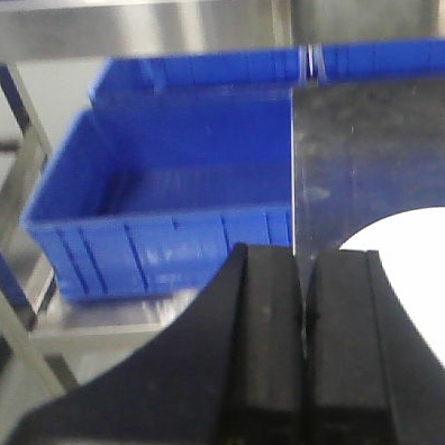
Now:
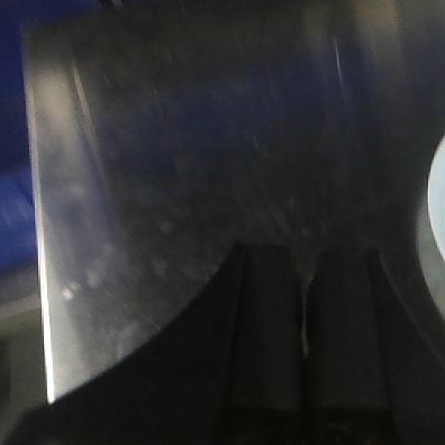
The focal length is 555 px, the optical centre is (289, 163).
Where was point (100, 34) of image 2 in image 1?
[349, 98]
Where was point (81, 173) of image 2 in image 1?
[327, 183]
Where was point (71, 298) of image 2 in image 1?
hidden
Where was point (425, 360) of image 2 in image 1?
on the gripper
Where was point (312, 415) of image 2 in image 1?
on the gripper
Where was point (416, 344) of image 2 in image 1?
on the gripper
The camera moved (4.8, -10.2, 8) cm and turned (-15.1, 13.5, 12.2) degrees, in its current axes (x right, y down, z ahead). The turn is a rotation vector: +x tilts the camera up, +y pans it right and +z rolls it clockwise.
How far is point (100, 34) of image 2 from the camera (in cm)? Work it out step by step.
Same point in image 1: (349, 98)
Lens distortion: small
With the camera's turn undone = (349, 98) rotated by (15.1, -13.5, -12.2) degrees = (185, -57)
Parallax in y = -57 - 34 = -91 px
Pixels from centre = -57 - 163 = -220 px
Depth = (focal length · move down - pixels from centre · move ahead) / parallax = (555 · (-10.2) - (-220) · 8) / (-91) = (-5661 - (-1760)) / (-91) = -3901 / (-91) = 42.9 cm
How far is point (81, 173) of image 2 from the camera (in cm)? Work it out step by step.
Same point in image 1: (327, 183)
Lens distortion: small
With the camera's turn undone = (327, 183) rotated by (15.1, -13.5, -12.2) degrees = (182, 40)
Parallax in y = 40 - 173 = -133 px
Pixels from centre = 40 - 163 = -123 px
Depth = (focal length · move down - pixels from centre · move ahead) / parallax = (555 · (-10.2) - (-123) · 8) / (-133) = (-5661 - (-984)) / (-133) = -4677 / (-133) = 35.2 cm
